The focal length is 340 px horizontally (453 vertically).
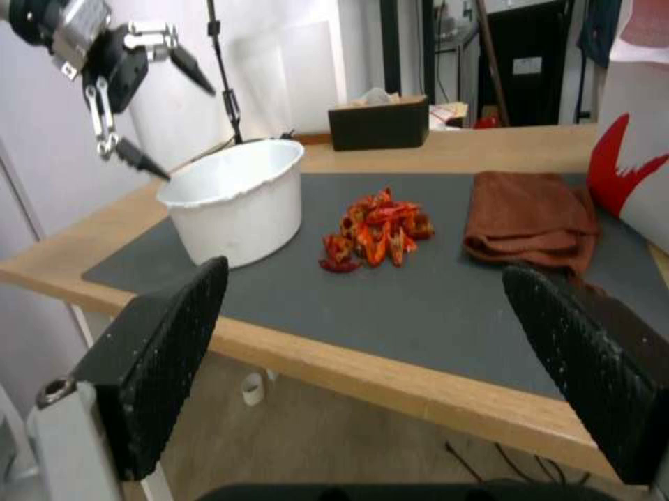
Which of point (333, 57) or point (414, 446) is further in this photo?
point (414, 446)

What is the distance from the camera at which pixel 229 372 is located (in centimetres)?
148.9

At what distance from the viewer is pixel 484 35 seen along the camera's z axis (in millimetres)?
2269

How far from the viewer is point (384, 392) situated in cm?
29.9

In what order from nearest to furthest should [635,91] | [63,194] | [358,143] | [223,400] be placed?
1. [635,91]
2. [358,143]
3. [63,194]
4. [223,400]

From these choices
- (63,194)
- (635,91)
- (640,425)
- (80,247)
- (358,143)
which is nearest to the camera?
(640,425)

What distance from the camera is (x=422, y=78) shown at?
138.0 cm

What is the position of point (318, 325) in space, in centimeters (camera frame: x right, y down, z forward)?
(-1.8, 6.2, 37.9)

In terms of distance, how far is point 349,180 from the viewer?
70.2 centimetres

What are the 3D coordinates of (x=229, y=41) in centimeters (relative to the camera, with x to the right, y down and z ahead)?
(-31.0, -46.6, 100.8)

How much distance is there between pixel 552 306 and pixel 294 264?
1.349 ft

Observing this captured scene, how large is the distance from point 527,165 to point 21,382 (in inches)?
54.32

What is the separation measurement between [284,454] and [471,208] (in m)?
0.941

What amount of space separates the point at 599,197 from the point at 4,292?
1.378m

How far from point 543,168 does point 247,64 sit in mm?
811

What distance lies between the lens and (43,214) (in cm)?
102.4

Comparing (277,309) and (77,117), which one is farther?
(77,117)

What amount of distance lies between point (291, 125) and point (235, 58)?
0.230m

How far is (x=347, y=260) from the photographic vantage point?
1.518 ft

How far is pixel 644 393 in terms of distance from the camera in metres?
0.067

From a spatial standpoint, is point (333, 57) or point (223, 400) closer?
point (333, 57)

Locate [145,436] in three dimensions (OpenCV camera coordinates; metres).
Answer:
(-0.042, 0.031, 0.074)

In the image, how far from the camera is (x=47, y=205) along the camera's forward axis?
103.0 cm
